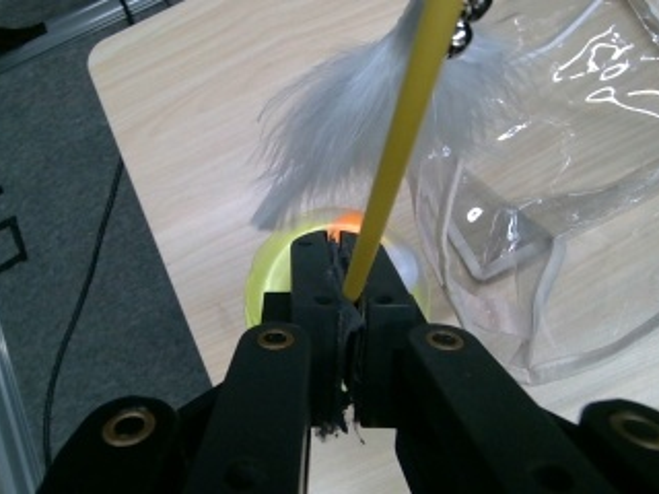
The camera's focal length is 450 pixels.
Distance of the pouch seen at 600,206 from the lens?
37.9cm.
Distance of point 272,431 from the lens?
5.4cm.
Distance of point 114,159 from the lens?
106.7cm.
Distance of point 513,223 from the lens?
37.4cm.
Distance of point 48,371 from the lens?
98.1cm.
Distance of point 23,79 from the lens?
111.0cm.
